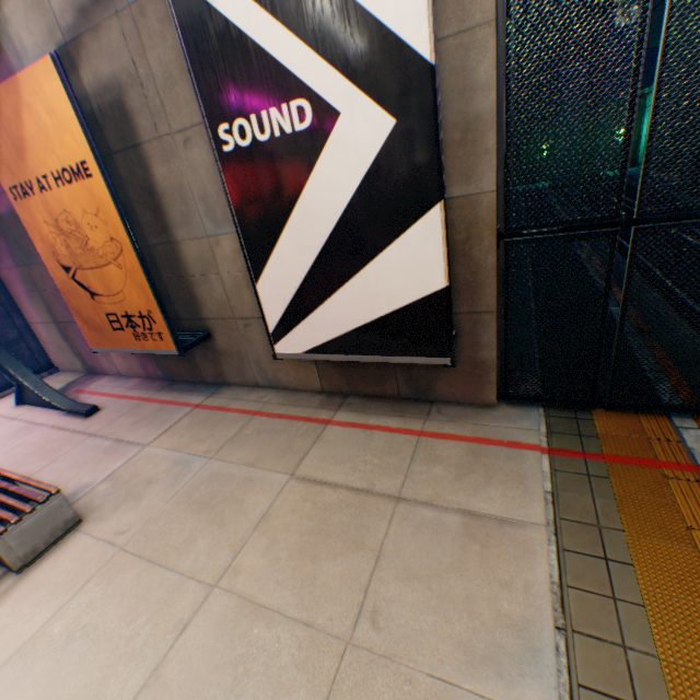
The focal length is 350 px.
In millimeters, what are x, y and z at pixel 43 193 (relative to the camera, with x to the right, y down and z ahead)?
(-5044, -2580, 5754)

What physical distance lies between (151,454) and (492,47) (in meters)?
7.02

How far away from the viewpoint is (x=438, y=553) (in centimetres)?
342

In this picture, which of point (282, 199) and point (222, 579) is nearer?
point (222, 579)

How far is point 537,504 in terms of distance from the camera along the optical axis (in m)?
3.70

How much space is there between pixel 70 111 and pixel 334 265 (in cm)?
427

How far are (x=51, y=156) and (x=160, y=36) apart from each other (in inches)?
95.5

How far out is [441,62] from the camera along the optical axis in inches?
145

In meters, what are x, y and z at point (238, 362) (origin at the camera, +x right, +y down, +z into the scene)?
(-2.25, 0.25, 7.09)

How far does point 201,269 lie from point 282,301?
95.3 inches

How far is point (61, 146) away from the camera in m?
5.12

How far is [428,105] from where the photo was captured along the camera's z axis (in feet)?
10.4

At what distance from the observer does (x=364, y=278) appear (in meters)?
4.21

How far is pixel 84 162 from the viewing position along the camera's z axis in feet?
16.7

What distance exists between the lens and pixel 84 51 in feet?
17.2

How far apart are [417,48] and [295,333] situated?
3.38 meters

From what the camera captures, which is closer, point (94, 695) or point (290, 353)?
point (94, 695)

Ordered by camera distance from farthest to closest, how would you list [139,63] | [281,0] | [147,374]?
[147,374], [139,63], [281,0]

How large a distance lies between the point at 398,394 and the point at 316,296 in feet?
7.57

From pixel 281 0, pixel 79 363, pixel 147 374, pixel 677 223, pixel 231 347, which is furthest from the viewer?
pixel 79 363

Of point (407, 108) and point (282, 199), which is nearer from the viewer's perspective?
point (407, 108)

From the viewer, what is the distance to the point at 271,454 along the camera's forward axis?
520cm

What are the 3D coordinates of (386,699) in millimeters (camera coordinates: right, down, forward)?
(265, 2529, 2533)
